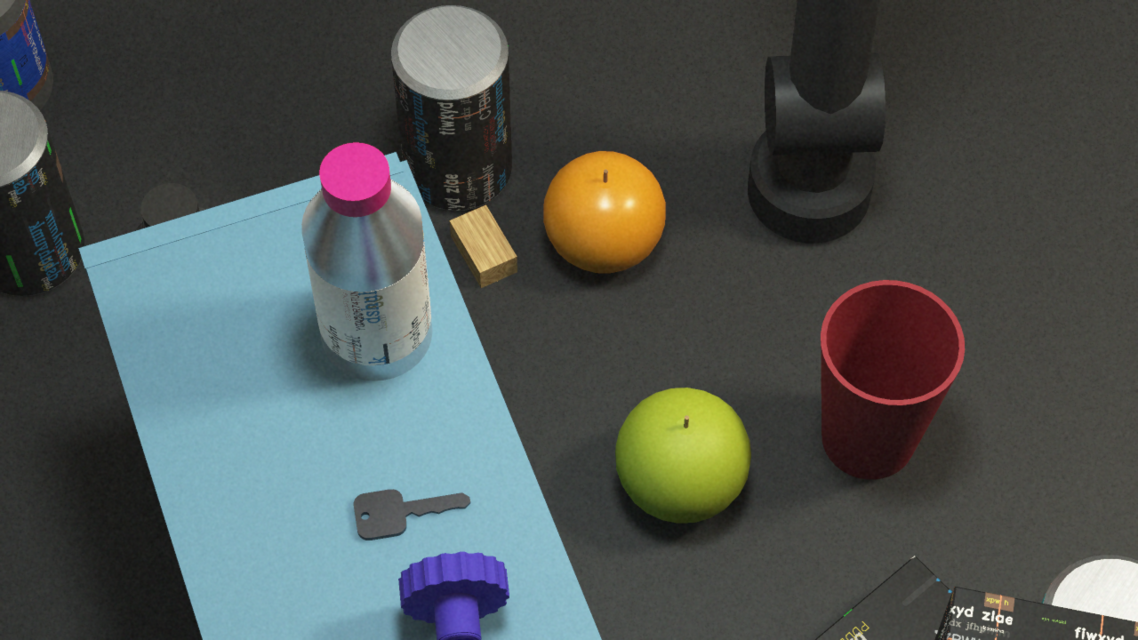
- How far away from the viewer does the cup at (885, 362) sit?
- It's 1.28 m away.
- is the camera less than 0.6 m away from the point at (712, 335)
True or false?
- false
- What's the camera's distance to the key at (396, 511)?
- Somewhere near 1.05 m.
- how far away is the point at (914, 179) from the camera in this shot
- Somewhere near 1.39 m.
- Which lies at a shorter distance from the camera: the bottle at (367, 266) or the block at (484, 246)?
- Pretty sure it's the bottle.
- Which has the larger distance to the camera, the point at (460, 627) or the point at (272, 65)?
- The point at (272, 65), by depth.
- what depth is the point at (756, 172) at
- Approximately 1.35 m.
